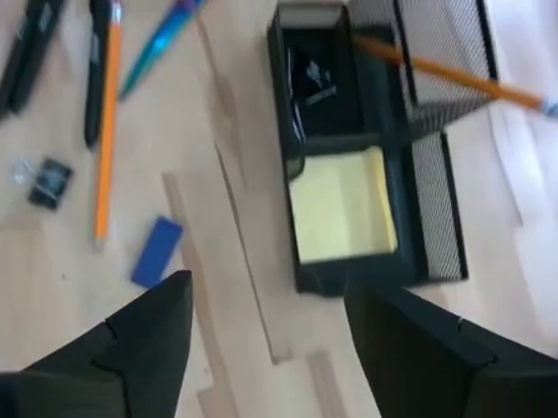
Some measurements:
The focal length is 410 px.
> To crop this photo so the binder clip stays in but the small blue block at pixel (158, 253) is cut off, which side should I trim from, left or right?
Right.
> Ranked by vertical place in the image, with rank 1 nearest the top edge, which of the small blue block at pixel (158, 253) or the binder clip has the higher-numbered rank?
The small blue block.
> If this photo were rotated a quarter turn counterclockwise, would the binder clip end up above or below the small blue block at pixel (158, 253)?
Below.
> Reading the image from its top edge downward, does the binder clip come after the small blue block at pixel (158, 253)?
No.
